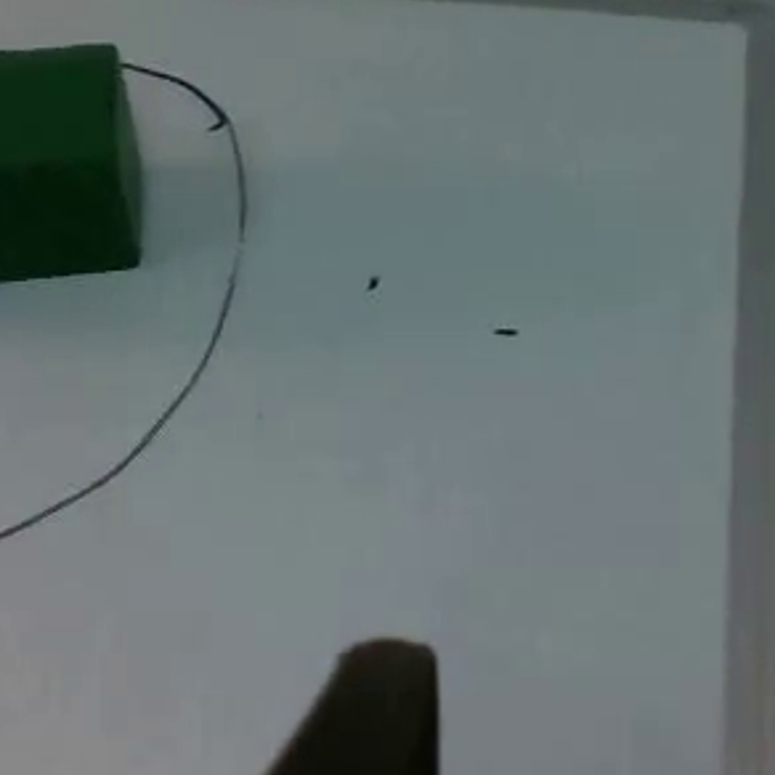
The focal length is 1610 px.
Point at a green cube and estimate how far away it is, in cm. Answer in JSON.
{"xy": [41, 144], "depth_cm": 45.9}
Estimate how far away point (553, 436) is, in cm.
45.7
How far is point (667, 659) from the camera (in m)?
0.411
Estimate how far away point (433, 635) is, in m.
0.415
